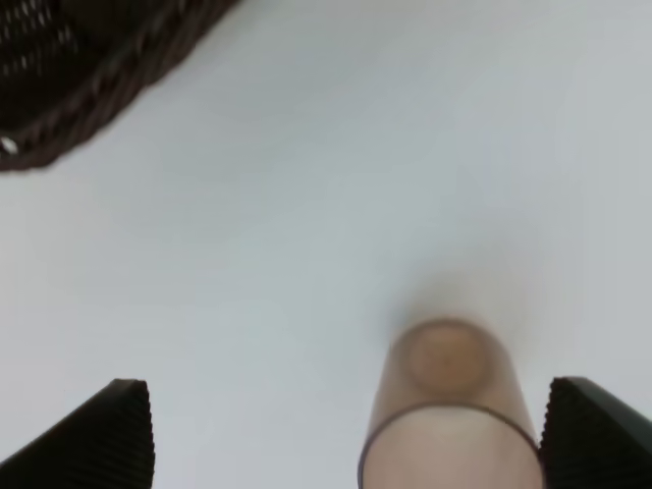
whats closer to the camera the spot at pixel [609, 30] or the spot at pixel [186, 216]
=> The spot at pixel [609, 30].
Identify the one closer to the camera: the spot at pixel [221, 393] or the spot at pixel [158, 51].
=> The spot at pixel [158, 51].
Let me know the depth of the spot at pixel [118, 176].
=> 32.7 centimetres.
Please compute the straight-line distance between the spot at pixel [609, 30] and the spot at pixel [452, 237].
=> 11.3 centimetres.
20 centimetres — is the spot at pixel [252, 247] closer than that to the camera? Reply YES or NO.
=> NO.
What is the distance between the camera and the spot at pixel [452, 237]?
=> 30.6 centimetres.
